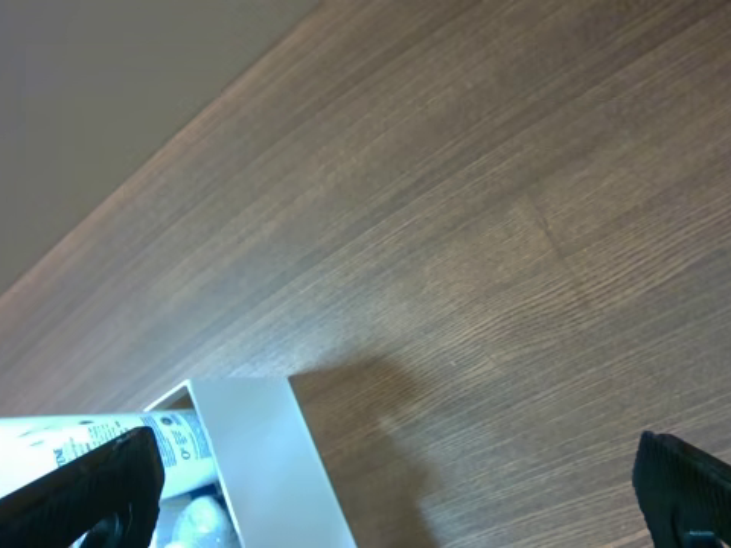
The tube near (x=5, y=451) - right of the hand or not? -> no
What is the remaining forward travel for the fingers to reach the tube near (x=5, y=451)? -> Counting only the direction the gripper points, the tube near (x=5, y=451) is ahead of the jaw tips by 0.105 meters.
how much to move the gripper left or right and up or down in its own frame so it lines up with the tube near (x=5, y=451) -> To center the tube near (x=5, y=451) on the tool axis, the gripper moves 0.196 meters left and 0.105 meters down.
